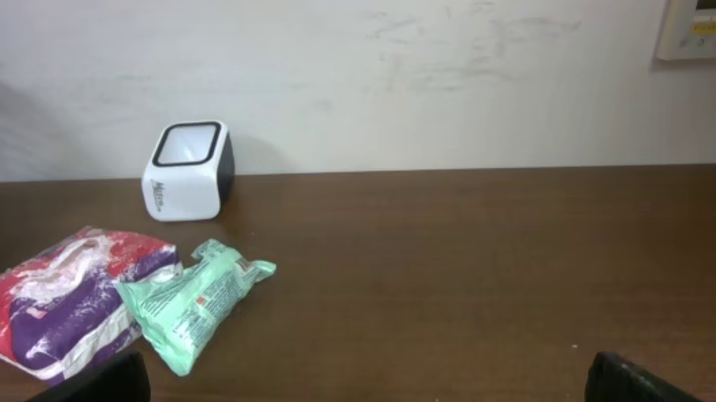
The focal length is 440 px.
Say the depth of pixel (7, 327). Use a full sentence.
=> The photo places pixel (7, 327) at a depth of 300mm.
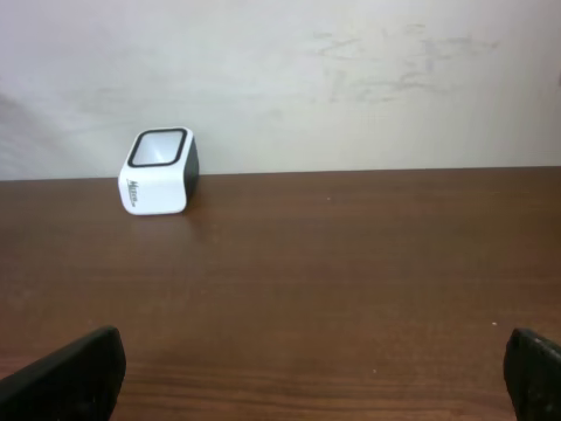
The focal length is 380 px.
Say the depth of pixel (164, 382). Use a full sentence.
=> The photo places pixel (164, 382) at a depth of 301mm.
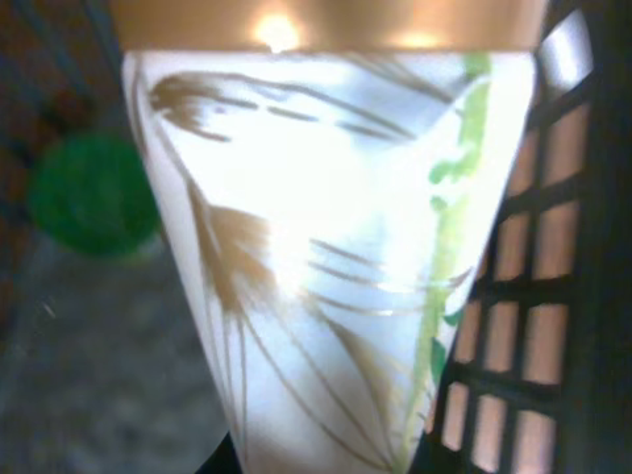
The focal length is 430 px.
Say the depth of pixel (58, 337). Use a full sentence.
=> The photo places pixel (58, 337) at a depth of 298mm.
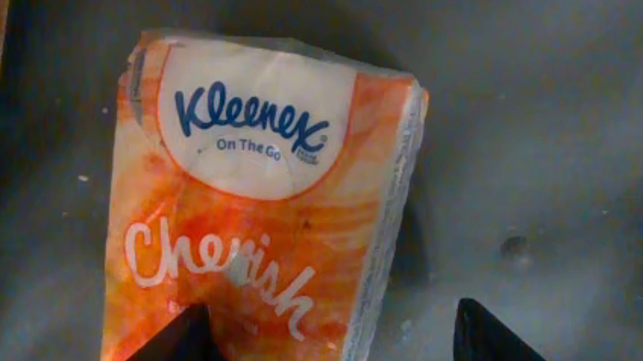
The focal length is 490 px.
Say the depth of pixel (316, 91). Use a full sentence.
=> The photo places pixel (316, 91) at a depth of 79mm.
